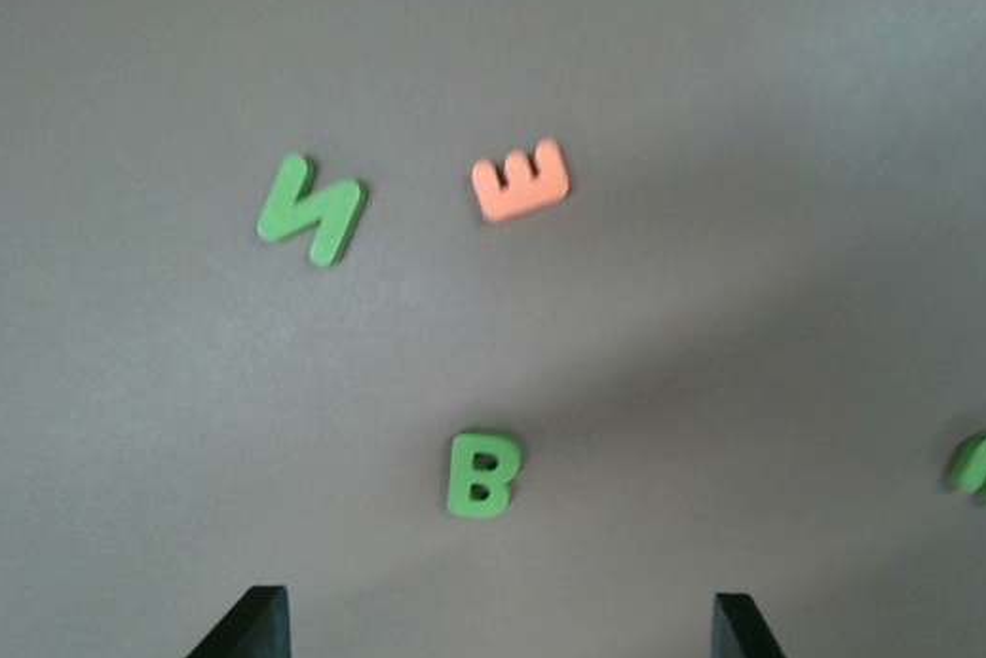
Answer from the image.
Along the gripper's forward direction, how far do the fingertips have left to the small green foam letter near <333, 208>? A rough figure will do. 4 inches.
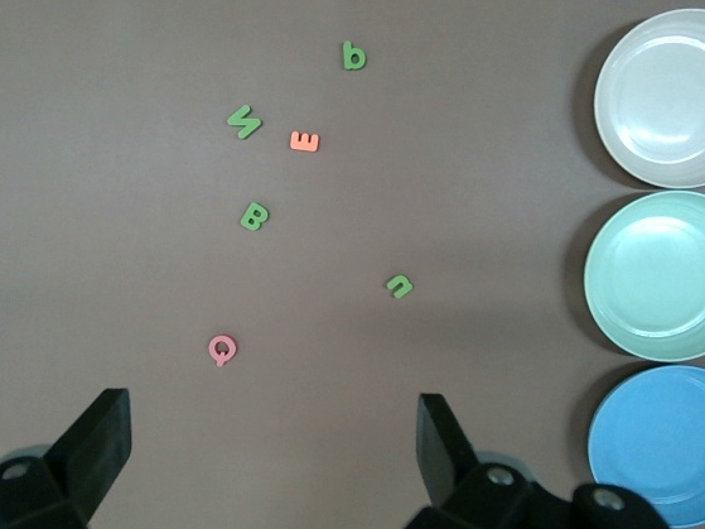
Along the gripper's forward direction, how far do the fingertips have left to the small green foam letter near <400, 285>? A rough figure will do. 17 inches.
